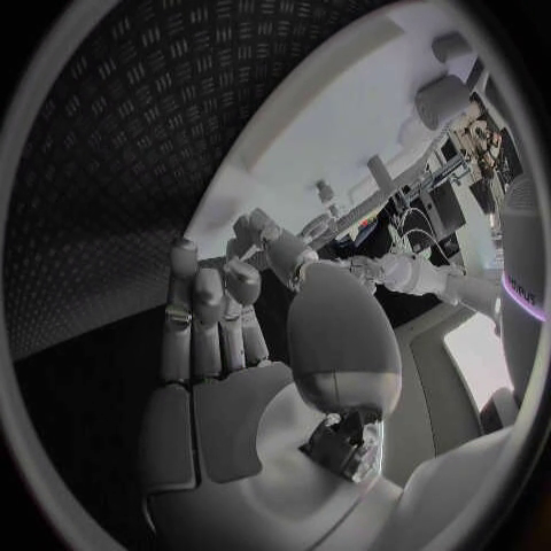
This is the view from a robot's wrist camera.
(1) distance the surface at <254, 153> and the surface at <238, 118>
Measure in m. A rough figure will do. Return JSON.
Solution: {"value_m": 0.02}
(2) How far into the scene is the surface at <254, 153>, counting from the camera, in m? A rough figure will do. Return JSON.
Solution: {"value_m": 0.07}
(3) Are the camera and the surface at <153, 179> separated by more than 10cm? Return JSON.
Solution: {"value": false}
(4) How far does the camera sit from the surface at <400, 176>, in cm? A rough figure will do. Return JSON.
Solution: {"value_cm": 31}
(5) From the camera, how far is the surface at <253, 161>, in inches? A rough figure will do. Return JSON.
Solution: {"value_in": 3}
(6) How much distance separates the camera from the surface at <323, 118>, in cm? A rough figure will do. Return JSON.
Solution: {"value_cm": 6}
